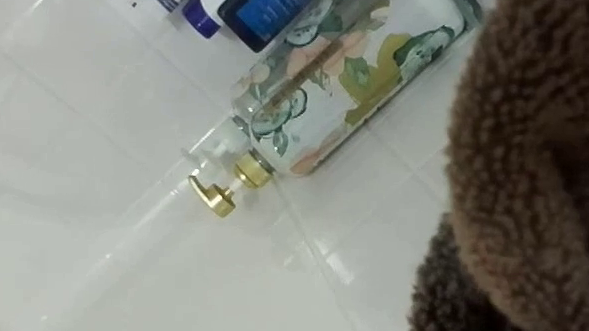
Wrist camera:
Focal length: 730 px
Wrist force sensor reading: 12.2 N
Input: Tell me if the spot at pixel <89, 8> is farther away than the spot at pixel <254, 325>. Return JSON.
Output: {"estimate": true}
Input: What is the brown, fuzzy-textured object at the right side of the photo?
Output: It appears to be a piece of brown, fleecy fabric.
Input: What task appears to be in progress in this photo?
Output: The task is not clear from this photo, although the camera is positioned near some bottles on a white tiled surface.
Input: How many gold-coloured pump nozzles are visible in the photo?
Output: One nozzle.
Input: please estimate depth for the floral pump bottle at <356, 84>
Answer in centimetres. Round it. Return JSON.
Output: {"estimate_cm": 70}
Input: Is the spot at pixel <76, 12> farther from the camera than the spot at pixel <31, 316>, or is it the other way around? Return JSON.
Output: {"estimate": "spot at pixel <31, 316>"}
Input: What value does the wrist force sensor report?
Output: 12.2 N
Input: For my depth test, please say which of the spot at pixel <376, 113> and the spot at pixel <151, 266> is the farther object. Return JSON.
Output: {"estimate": "spot at pixel <151, 266>"}
